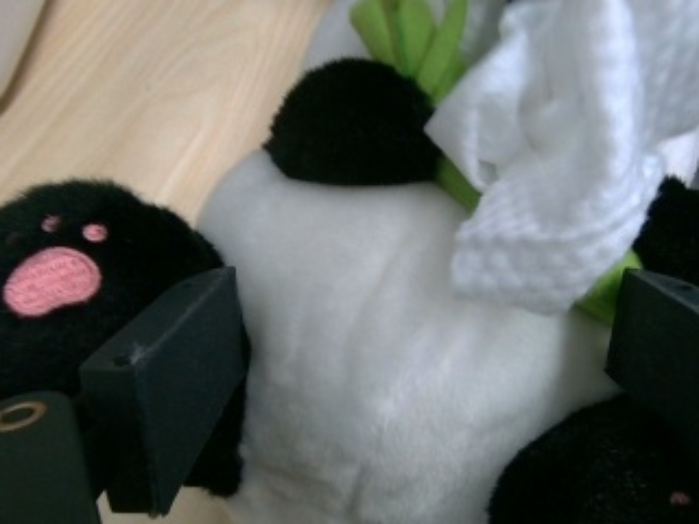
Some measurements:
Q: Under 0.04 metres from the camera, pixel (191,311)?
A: no
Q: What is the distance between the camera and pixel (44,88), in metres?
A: 0.231 metres
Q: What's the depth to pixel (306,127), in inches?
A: 4.4 inches
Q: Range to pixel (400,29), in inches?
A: 4.3 inches
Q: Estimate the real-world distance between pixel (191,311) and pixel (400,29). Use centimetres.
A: 8.0 centimetres
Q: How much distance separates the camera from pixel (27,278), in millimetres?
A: 78 millimetres
